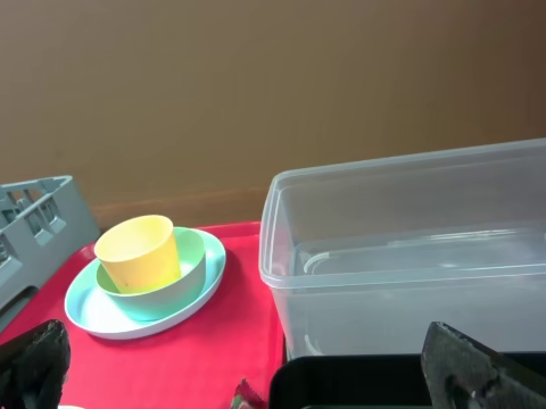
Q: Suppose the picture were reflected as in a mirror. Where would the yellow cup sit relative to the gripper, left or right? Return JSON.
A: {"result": "right"}
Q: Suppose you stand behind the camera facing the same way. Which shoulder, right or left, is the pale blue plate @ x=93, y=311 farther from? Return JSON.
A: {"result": "right"}
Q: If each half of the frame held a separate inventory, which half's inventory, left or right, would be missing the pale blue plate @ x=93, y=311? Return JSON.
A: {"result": "right"}
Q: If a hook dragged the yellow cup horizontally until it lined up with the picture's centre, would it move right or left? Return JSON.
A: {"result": "right"}
